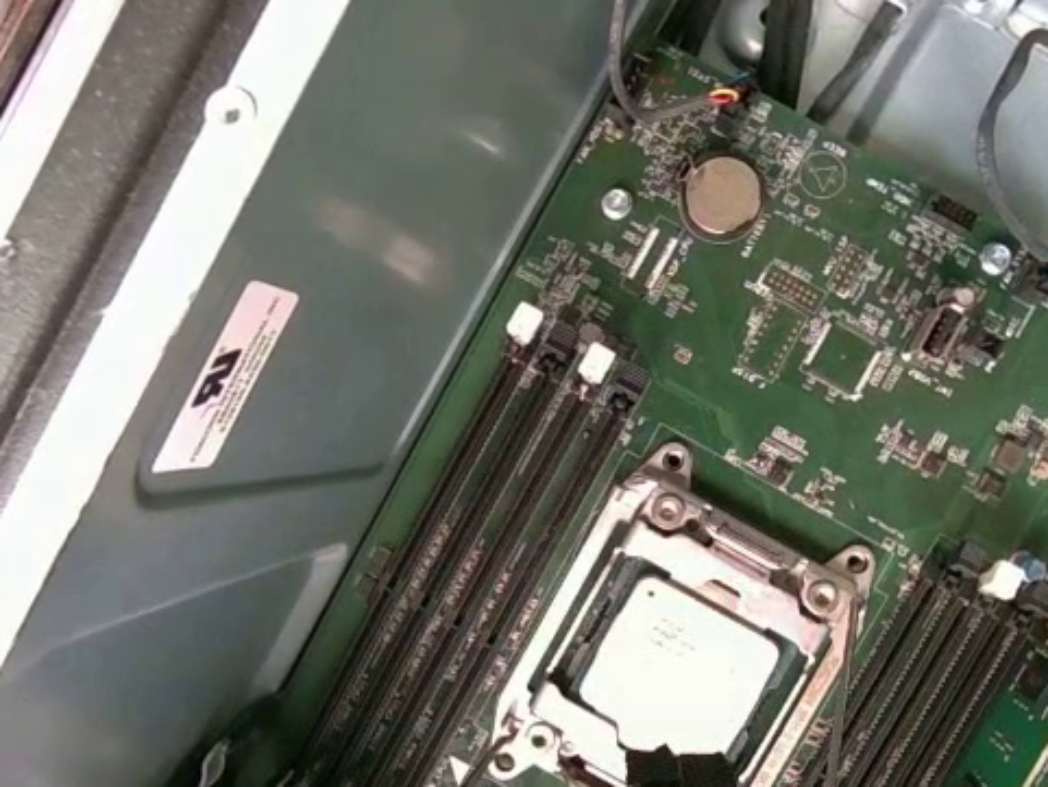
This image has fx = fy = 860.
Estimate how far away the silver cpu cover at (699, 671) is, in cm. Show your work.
True span ≈ 7.6 cm
Opposite edges: (556, 592), (804, 729)
Span in pixels = √((804 − 556)² + (729 − 592)²) = 283 px
Depth = focal length × true span / span in pixels = 860 × 7.6 / 283 = 23.1 cm
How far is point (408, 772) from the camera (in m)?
0.235
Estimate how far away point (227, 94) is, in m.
0.082
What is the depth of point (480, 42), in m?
0.145
